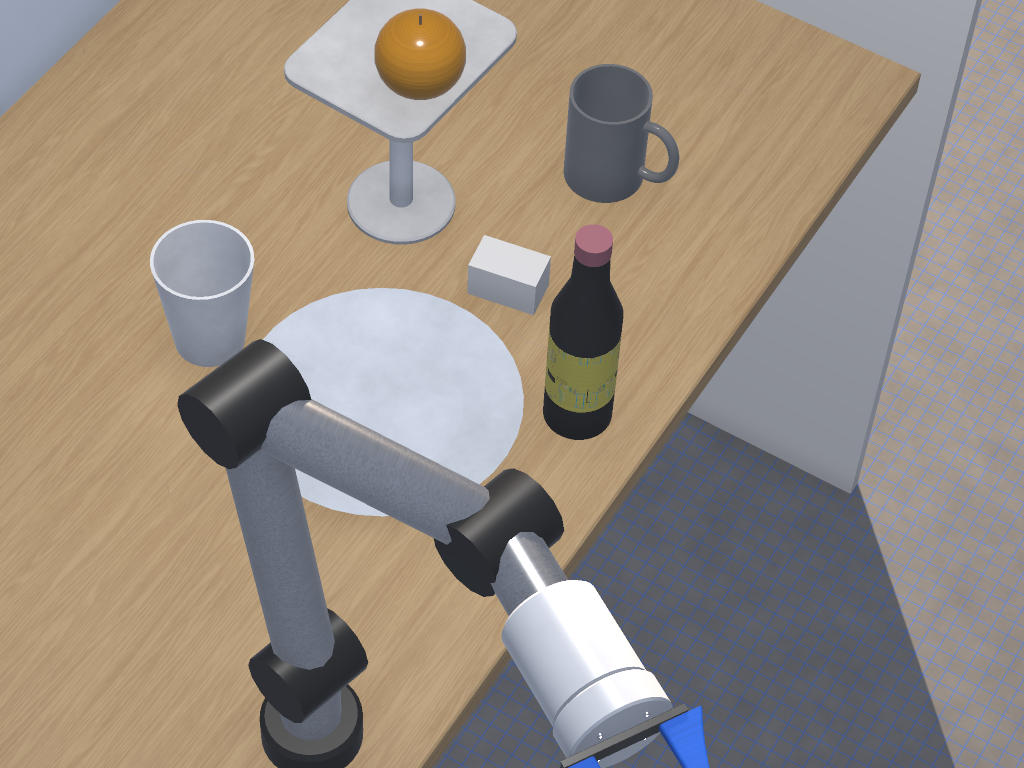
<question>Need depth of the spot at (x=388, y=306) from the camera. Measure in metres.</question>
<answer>2.20</answer>
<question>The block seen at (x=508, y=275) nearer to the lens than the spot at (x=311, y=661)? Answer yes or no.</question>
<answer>No</answer>
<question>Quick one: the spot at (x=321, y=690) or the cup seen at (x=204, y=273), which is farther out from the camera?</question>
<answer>cup seen at (x=204, y=273)</answer>
